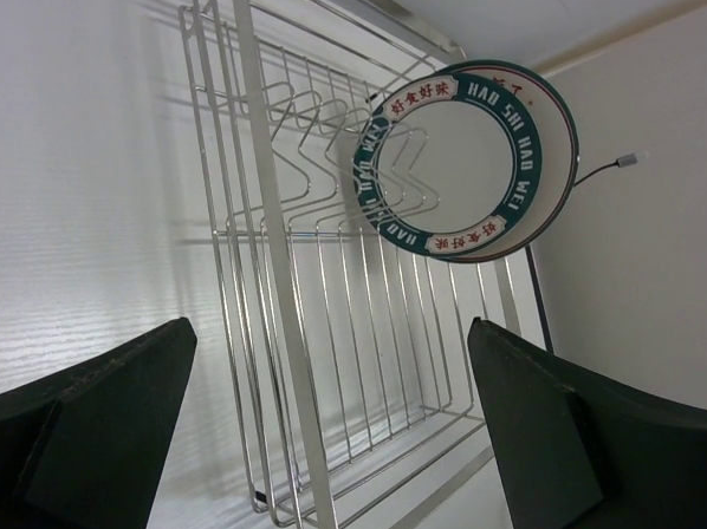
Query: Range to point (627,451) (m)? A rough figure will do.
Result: 0.07 m
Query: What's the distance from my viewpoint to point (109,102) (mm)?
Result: 304 mm
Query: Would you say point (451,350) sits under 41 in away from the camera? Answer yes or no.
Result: yes
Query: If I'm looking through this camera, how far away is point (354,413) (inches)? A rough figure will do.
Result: 17 in
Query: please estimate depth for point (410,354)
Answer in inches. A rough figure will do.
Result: 20 in
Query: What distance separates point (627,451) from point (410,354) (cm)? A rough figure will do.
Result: 45 cm
